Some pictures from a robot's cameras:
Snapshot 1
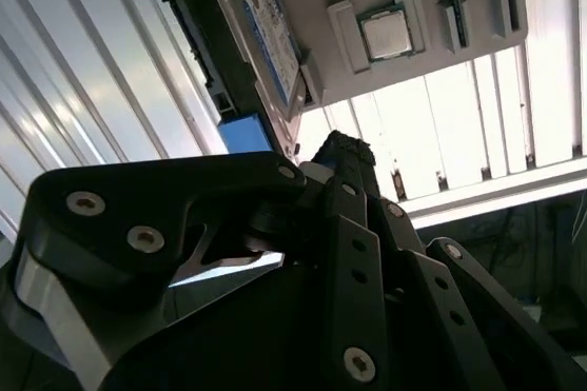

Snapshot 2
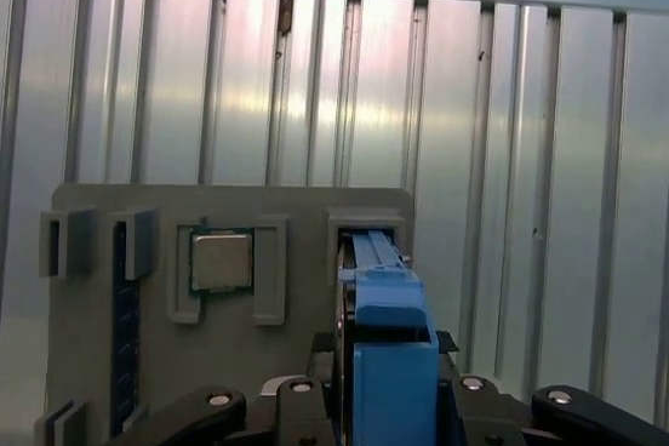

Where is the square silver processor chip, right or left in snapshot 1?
Right
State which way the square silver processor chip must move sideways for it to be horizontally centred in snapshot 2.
Right
